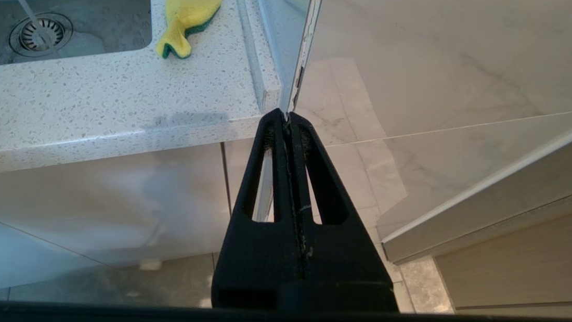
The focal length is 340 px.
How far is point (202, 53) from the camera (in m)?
0.351
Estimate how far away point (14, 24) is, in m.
0.654
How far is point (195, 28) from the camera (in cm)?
36.6
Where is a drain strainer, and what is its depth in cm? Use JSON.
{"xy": [26, 36], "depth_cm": 64.1}
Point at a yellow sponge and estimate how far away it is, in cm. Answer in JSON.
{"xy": [193, 3], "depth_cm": 35.7}
